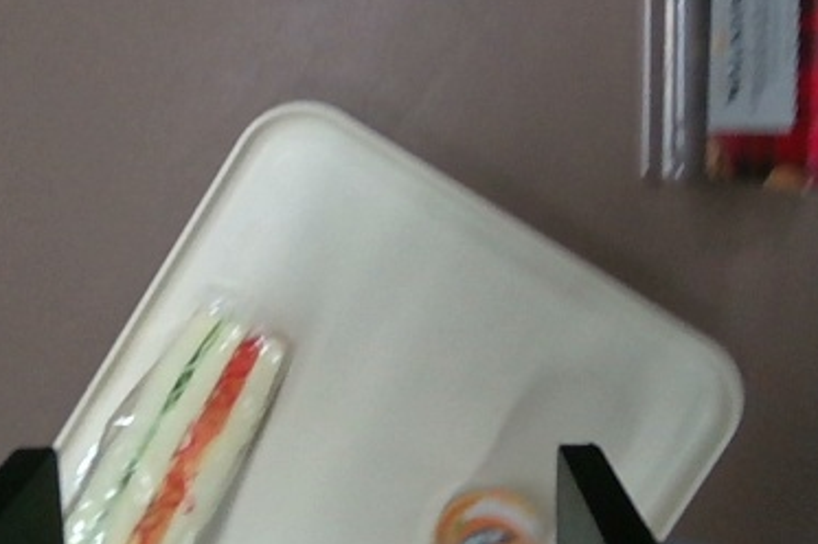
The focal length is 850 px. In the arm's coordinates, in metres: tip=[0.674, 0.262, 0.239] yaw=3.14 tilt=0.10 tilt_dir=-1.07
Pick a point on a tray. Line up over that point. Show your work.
Tray: at (459, 347)
Going straight down, the gripper lands at: (378, 257)
Gap right in the image: about 0.037 m
Gap up in the image: about -0.044 m
Image right, in the arm's axes = (cos(yaw), sin(yaw)) = (cos(3.14), sin(3.14)) = (-1.000, 0.002)
Image up, in the arm's axes = (-sin(yaw), cos(yaw)) = (-0.002, -1.000)
Move = gap right * image right + gap up * image up = 0.037 * (-1.000, 0.002) + (-0.044) * (-0.002, -1.000) = (-0.037, 0.044) m
Goal = tip + move = (0.674, 0.262) + (-0.037, 0.044) = (0.637, 0.306) m
Distance to move = sqrt((-0.037)^2 + 0.044^2) = 0.057 m
Lined up before moving (within 0.02 m)? 0.057 >= 0.02, so no
